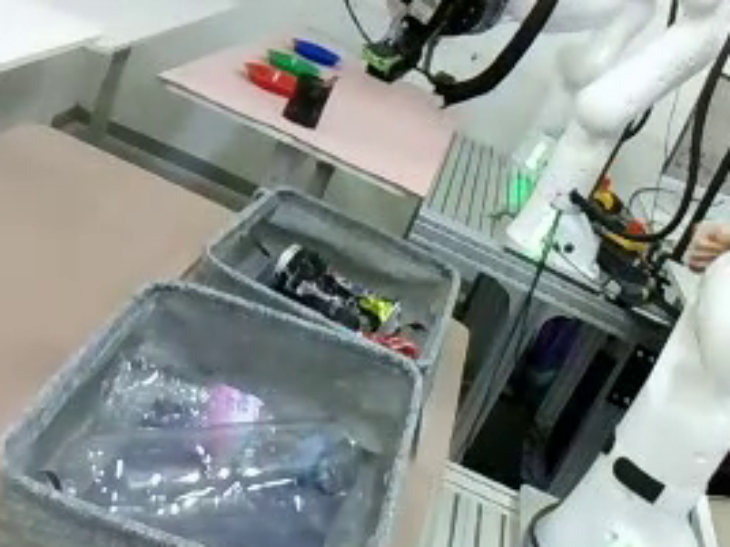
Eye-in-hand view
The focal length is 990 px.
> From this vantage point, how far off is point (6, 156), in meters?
1.042 meters.
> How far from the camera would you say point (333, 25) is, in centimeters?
310.5 centimeters.
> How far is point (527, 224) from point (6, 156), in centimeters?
122.2 centimeters.
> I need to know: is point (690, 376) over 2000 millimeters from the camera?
Nope.
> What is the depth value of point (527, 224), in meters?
2.023 meters.
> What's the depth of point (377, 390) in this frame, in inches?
29.6 inches.
